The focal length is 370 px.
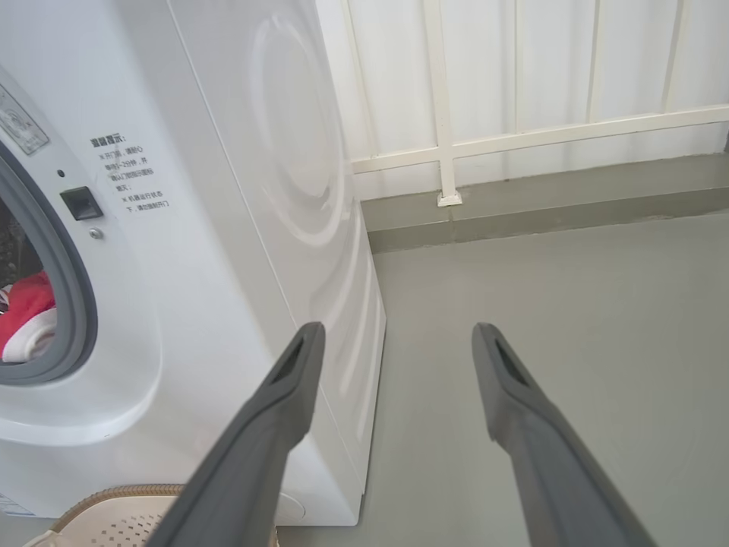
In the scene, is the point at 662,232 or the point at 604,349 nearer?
the point at 604,349

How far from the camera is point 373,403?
2.060 feet

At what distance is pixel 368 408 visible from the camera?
0.590 metres

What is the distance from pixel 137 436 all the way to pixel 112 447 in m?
0.051

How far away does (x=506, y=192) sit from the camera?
120.4 cm

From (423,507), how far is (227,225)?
454 millimetres

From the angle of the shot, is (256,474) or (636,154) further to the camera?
(636,154)

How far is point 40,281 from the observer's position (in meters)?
0.472

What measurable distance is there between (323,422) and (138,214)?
0.260 metres

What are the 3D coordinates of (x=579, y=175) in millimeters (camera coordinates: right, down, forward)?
(697, -320, 1195)

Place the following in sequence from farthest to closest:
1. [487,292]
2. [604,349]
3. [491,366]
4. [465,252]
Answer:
[465,252] → [487,292] → [604,349] → [491,366]

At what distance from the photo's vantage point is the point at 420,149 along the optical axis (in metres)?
1.168

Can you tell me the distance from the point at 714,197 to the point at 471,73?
745 millimetres

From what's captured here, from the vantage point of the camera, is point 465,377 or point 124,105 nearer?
point 124,105

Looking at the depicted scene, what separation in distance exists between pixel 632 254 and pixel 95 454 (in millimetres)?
1106

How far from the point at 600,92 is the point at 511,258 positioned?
537 millimetres

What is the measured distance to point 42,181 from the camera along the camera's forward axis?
26.9cm

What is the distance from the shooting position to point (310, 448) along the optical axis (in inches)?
14.57

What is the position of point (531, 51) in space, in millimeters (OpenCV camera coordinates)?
(460, -613, 1041)

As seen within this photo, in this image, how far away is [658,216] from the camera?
98.6 centimetres

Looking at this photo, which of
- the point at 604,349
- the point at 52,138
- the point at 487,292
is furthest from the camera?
the point at 487,292

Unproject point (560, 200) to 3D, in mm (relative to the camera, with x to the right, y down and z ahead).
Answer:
(561, -208, 1056)

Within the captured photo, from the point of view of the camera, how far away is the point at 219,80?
11.02 inches
